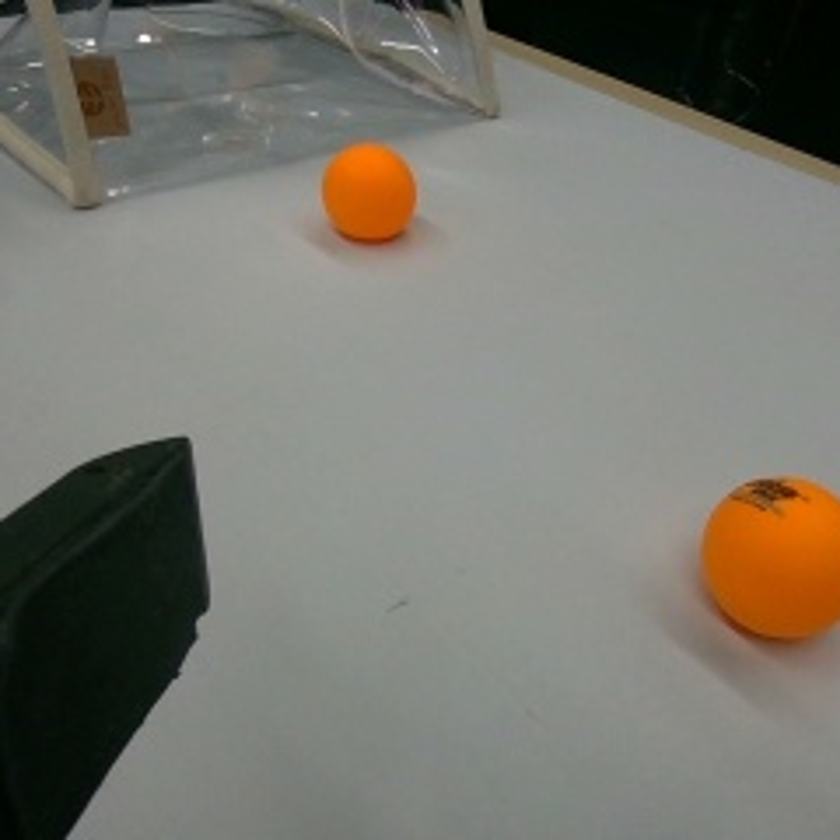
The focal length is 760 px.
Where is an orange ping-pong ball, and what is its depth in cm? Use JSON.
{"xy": [782, 533], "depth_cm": 17.8}
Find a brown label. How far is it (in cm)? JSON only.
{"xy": [96, 75], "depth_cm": 31.1}
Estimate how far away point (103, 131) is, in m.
0.320
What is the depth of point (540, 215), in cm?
37.1
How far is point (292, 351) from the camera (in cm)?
26.7
